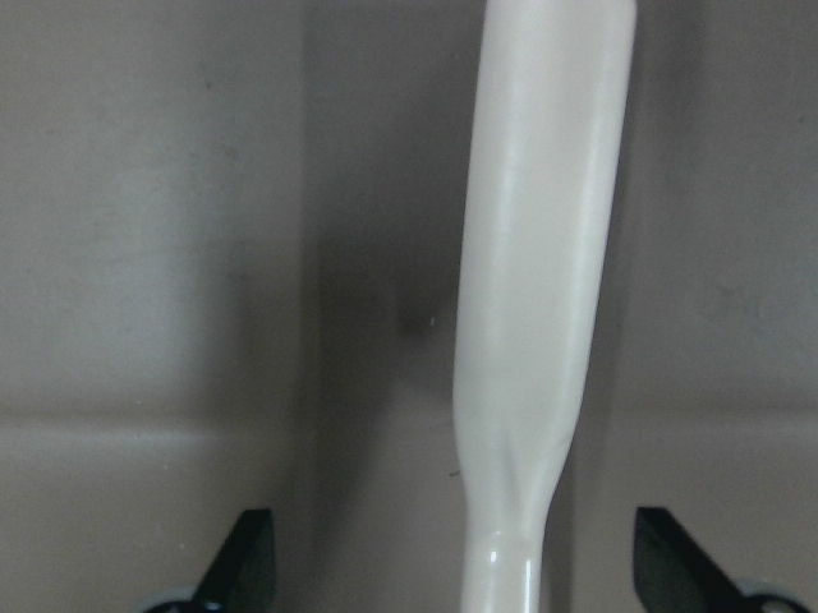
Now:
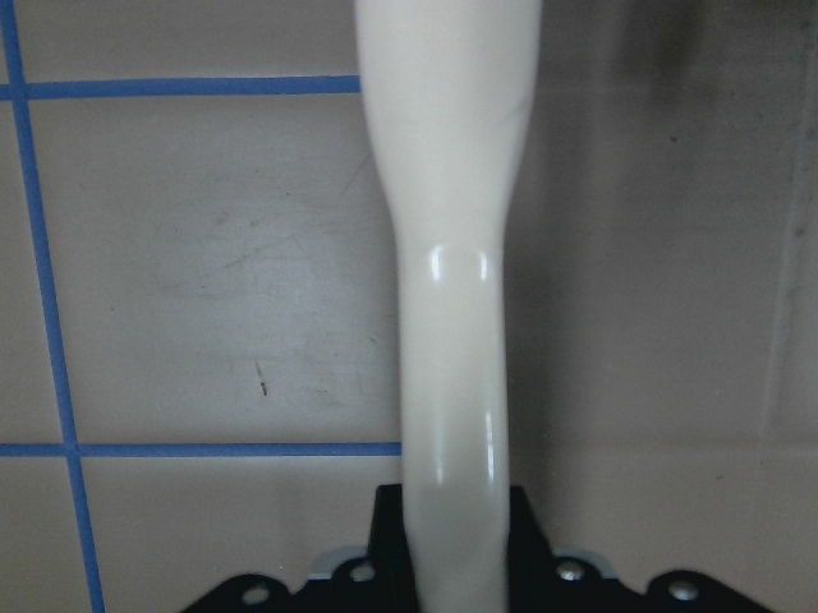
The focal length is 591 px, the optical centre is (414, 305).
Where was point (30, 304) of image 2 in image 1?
out of view
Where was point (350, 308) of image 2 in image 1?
out of view
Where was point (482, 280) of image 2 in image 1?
moved
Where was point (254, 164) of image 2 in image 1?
out of view
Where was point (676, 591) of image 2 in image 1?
on the gripper
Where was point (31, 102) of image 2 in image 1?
out of view
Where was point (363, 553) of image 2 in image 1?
on the gripper
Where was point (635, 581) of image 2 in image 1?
out of view
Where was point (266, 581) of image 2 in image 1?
on the gripper
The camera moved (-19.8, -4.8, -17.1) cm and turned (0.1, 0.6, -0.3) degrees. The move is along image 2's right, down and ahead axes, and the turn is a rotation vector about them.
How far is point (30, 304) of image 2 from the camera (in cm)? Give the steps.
Match in image 1: out of view, so can't triangulate
Depth ~ 39.1 cm
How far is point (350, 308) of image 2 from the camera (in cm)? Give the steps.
Match in image 1: out of view, so can't triangulate
Depth ~ 38.8 cm
